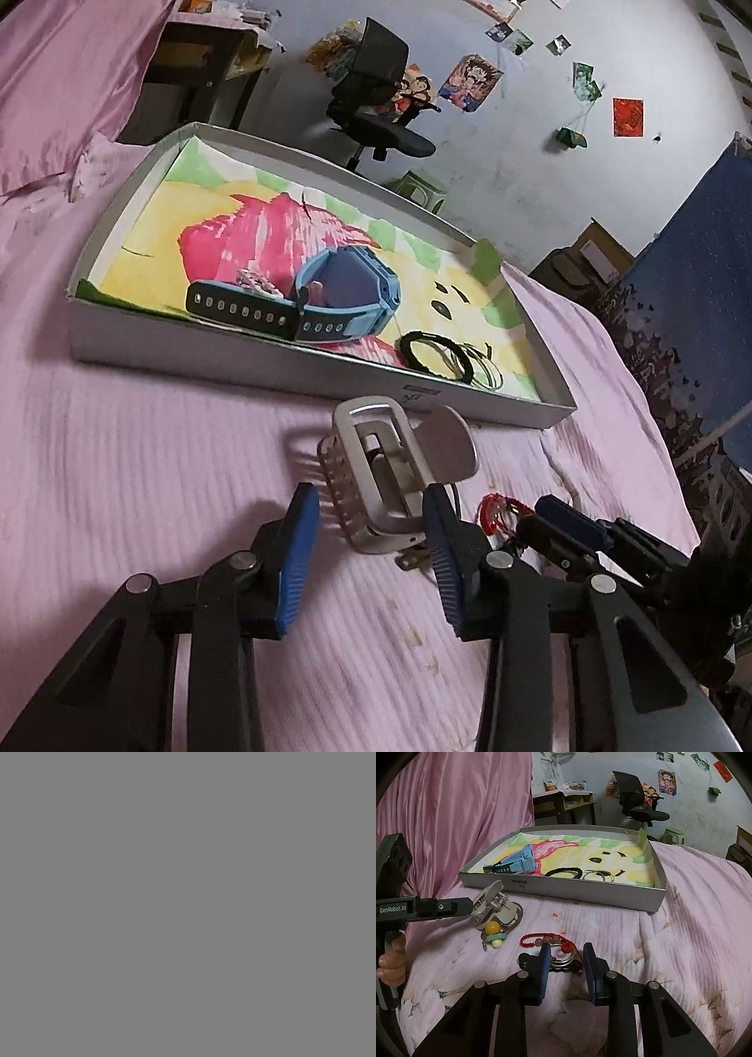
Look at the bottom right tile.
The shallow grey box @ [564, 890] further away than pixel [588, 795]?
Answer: No.
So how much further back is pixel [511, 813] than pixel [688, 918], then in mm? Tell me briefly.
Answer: 583 millimeters.
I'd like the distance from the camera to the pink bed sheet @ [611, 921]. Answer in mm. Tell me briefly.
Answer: I'd estimate 153 millimeters.
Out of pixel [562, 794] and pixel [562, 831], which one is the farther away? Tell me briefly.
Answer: Pixel [562, 794].
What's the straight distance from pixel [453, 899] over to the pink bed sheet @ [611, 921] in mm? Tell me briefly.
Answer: Roughly 174 millimeters.
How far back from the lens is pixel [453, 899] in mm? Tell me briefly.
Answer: 121 millimeters from the camera.
